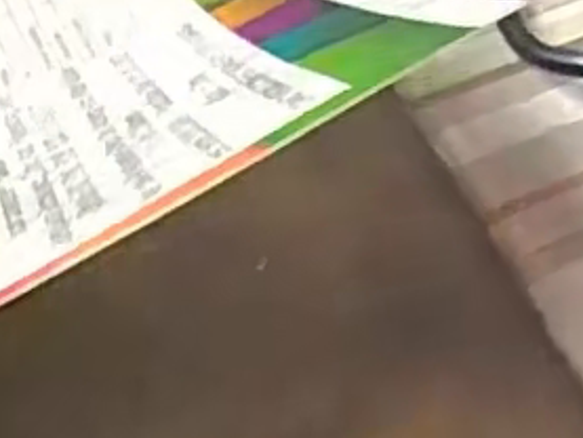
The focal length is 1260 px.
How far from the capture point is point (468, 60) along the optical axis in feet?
1.103

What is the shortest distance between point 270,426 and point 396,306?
4.0 cm

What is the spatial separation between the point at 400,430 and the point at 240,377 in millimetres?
36

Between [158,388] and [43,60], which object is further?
[43,60]

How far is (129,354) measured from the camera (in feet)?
0.899

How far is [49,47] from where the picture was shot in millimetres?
326

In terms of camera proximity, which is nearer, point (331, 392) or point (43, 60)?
point (331, 392)

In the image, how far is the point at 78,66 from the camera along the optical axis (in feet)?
1.033

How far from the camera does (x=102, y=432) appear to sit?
0.264m

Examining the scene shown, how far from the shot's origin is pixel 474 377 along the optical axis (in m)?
0.273

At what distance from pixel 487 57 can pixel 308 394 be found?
0.116 metres

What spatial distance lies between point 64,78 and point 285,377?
0.097 m

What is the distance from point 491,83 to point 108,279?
0.118 metres

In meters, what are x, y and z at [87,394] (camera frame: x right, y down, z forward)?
(-0.043, 0.037, 0.269)

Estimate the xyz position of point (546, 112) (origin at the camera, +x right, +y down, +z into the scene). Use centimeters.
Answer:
(6.7, -2.8, 33.1)

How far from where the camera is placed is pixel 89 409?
267mm

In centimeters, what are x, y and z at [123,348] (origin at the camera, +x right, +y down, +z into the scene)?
(-3.7, 2.8, 27.5)

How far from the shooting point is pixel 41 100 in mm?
304

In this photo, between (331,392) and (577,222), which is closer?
(331,392)

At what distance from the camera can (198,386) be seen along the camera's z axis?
0.270 m

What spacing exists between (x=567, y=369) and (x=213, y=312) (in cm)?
7.9
